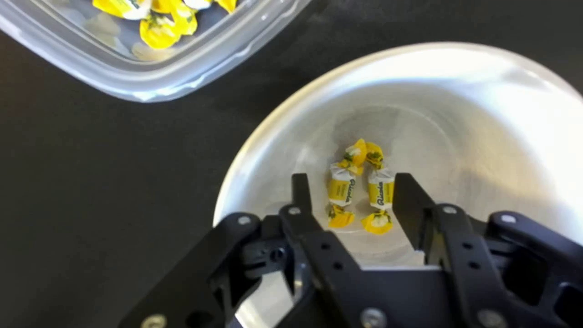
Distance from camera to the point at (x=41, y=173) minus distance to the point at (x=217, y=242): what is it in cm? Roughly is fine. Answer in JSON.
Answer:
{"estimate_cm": 10}
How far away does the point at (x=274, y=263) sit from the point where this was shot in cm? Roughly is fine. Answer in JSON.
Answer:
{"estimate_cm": 12}
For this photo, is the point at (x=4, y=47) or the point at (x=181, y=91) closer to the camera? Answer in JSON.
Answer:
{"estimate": "point at (x=181, y=91)"}
